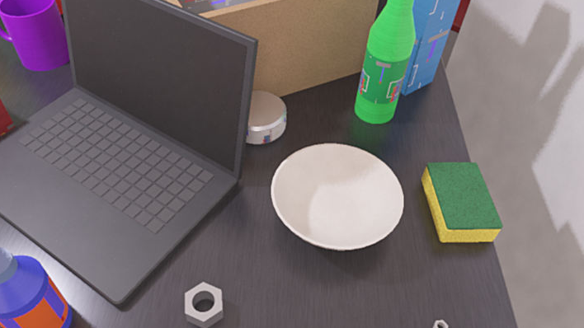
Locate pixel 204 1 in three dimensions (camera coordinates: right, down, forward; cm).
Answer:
(-14.0, -26.2, 75.5)

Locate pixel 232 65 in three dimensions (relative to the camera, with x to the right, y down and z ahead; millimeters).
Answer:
(-68, -111, 531)

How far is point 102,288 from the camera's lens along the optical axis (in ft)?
1.682

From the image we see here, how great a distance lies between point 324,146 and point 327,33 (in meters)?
0.189

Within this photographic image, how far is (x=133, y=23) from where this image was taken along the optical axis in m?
0.584

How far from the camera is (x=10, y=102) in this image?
71.3 centimetres

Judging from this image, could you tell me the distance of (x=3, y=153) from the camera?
63.0cm

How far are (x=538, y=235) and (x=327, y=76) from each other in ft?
1.405

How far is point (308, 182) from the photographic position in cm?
62.6

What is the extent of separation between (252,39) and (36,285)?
0.320 meters

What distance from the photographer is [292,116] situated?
0.723m

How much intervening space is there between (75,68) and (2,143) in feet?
0.494

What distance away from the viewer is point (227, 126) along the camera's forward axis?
58.3 centimetres

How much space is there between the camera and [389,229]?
54.4cm

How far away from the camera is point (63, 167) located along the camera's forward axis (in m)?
0.618

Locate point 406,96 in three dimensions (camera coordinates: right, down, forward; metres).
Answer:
(0.182, -0.109, 0.767)
